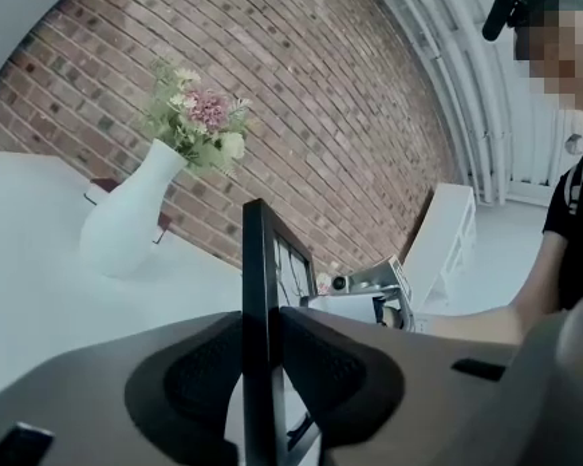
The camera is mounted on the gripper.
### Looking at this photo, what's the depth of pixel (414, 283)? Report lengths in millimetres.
About 1251 millimetres.

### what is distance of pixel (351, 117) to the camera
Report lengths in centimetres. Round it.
Roughly 86 centimetres from the viewpoint.

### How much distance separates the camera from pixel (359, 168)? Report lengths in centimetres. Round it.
Approximately 97 centimetres.

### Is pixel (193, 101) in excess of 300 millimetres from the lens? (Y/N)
N.

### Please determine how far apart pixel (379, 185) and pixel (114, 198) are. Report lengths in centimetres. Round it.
About 117 centimetres, straight-line.

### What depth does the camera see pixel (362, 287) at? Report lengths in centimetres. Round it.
It's roughly 25 centimetres from the lens.

